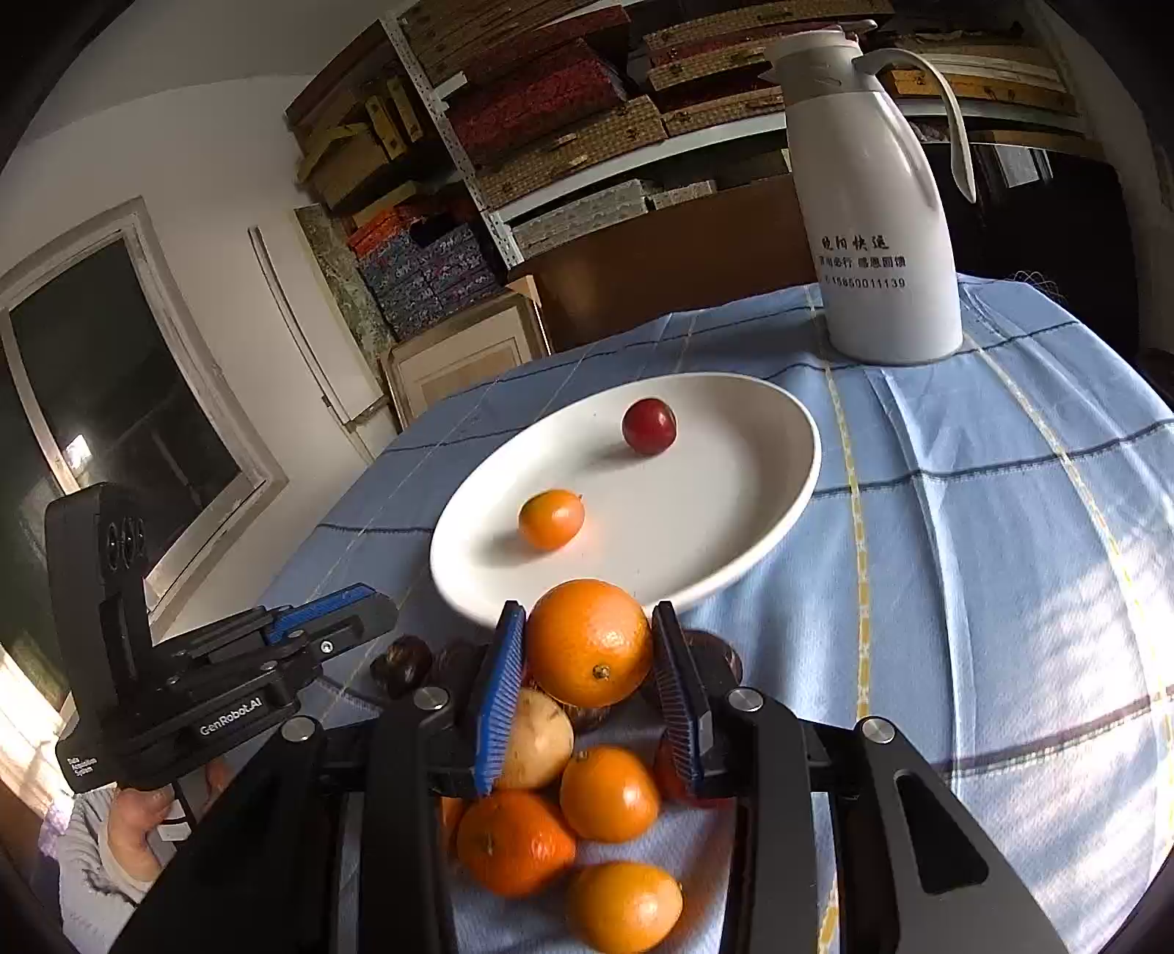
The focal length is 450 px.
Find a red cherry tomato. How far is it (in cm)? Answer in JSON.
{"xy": [650, 426], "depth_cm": 31.3}
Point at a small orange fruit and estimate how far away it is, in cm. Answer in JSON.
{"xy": [551, 519], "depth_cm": 27.1}
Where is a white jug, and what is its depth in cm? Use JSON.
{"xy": [881, 221], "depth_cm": 24.1}
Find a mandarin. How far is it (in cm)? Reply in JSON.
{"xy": [589, 643], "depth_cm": 10.5}
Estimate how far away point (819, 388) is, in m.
0.327
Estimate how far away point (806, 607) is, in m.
0.188
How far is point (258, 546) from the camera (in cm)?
106.9
